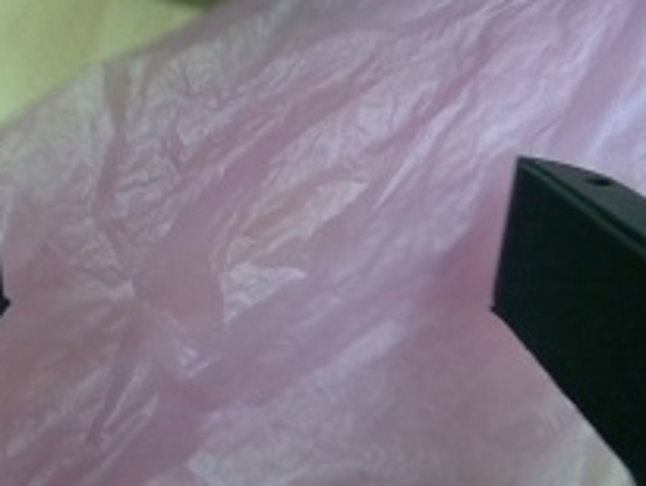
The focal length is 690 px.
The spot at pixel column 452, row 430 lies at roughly 4.9 in from the camera.
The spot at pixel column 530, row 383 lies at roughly 5.0 in from the camera.
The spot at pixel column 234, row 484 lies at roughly 4.5 in from the camera.
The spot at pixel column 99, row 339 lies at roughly 3.9 in from the camera.
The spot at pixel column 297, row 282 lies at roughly 4.0 in from the camera.
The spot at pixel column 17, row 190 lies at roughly 4.1 in from the camera.
